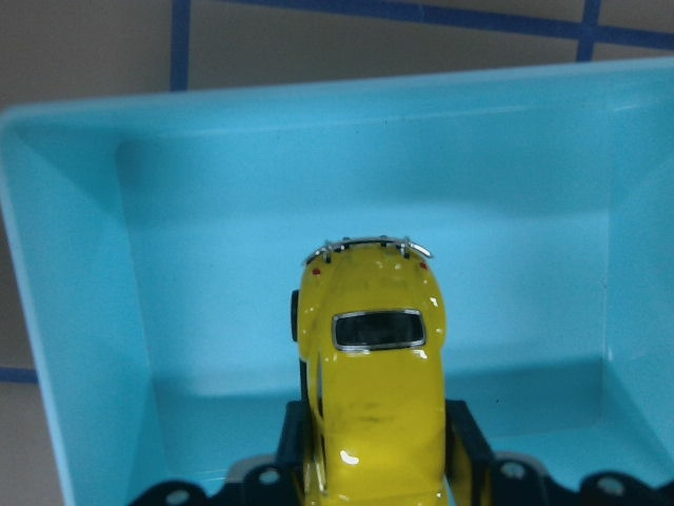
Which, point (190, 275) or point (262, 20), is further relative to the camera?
point (190, 275)

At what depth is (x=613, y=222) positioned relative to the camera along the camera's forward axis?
0.308 metres

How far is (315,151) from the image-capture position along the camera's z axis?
28.8 cm

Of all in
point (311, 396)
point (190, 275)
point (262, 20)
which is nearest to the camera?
point (311, 396)

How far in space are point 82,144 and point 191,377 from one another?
0.496ft

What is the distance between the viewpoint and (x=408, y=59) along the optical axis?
284 millimetres

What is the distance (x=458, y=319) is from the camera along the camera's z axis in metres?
0.315

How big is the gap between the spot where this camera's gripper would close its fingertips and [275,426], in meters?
0.177

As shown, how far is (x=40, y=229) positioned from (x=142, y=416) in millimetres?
139

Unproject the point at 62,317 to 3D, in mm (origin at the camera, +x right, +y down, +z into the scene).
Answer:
(-126, 29, 222)

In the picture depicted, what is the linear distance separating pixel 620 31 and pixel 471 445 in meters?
0.281

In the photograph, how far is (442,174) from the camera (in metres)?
0.295

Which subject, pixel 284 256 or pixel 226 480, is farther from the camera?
pixel 284 256

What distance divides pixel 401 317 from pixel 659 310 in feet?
0.733

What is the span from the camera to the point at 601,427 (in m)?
0.331

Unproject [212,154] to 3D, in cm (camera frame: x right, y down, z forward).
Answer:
(-7.4, -5.7, 28.4)

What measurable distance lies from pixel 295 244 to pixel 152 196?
0.088m

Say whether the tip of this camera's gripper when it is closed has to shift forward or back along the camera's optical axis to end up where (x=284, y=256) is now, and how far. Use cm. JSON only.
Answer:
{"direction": "forward", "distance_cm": 13.9}

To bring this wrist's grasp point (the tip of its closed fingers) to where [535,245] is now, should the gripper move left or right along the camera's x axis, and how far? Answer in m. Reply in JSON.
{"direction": "right", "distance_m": 0.112}

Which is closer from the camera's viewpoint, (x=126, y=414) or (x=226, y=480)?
(x=226, y=480)

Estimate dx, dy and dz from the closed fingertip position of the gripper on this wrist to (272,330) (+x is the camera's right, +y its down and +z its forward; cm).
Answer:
(-5.4, -0.9, 14.7)

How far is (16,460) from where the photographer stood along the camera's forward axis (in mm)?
314

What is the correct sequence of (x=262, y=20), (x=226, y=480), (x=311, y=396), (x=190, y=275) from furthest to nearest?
(x=190, y=275) > (x=262, y=20) > (x=311, y=396) > (x=226, y=480)

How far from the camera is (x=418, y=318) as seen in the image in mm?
140

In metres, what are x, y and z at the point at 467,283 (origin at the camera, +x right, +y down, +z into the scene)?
(0.081, 0.019, 0.311)

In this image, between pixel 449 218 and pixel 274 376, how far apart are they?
148 millimetres

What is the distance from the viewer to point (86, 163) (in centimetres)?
25.3
